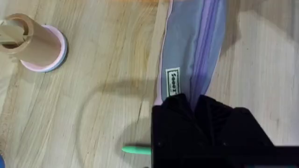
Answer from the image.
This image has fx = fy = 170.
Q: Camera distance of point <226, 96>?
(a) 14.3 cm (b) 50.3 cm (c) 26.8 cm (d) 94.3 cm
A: (c) 26.8 cm
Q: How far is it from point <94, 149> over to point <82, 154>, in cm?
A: 2.0 cm
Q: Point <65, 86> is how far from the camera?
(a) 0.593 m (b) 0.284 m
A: (b) 0.284 m
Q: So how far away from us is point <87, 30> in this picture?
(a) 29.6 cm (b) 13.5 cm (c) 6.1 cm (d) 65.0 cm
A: (a) 29.6 cm
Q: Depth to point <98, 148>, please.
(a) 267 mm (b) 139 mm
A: (a) 267 mm
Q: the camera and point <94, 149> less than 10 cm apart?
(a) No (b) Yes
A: (a) No
